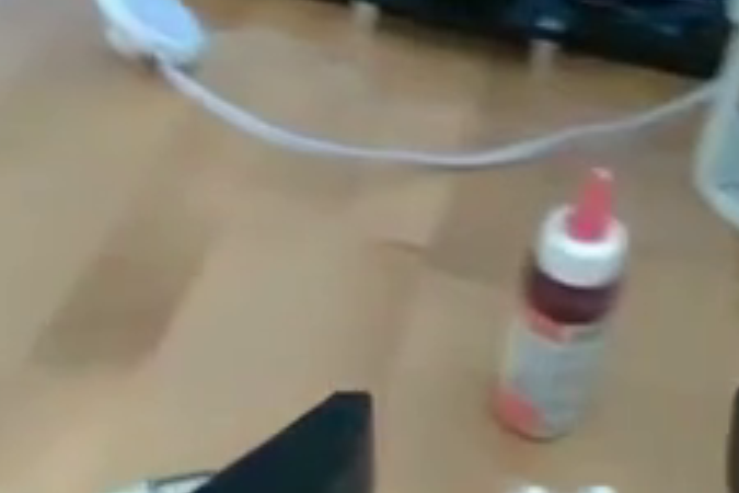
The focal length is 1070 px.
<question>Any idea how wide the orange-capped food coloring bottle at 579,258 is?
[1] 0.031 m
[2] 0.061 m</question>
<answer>1</answer>
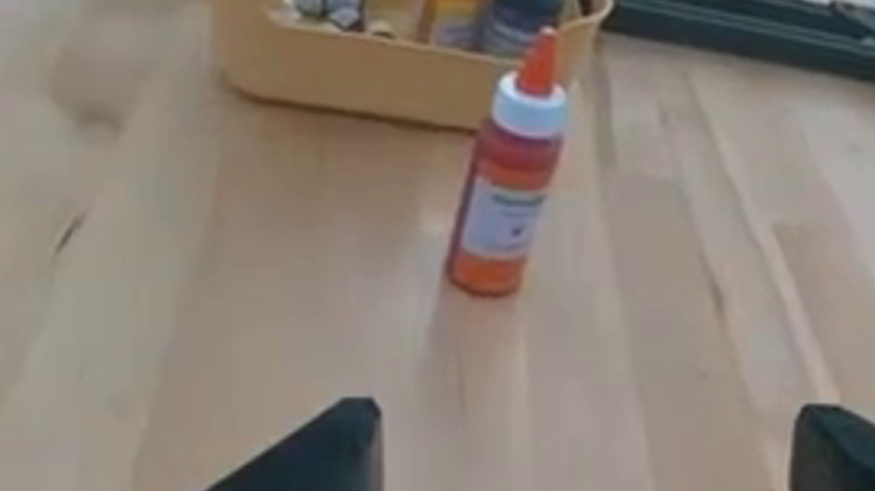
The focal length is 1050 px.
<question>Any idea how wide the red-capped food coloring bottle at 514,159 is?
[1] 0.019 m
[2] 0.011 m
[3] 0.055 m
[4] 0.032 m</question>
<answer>4</answer>
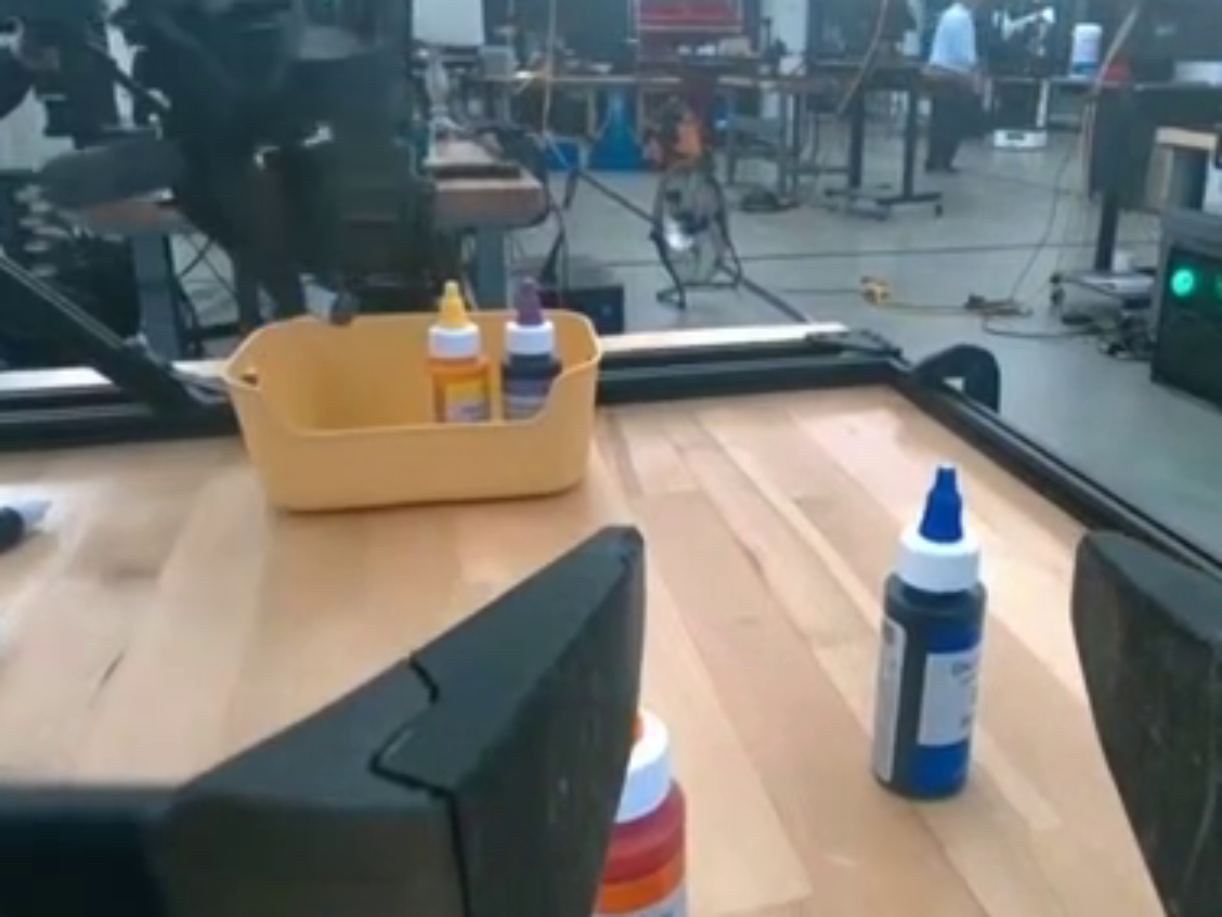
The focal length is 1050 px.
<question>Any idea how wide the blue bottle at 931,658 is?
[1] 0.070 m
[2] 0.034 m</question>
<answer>2</answer>
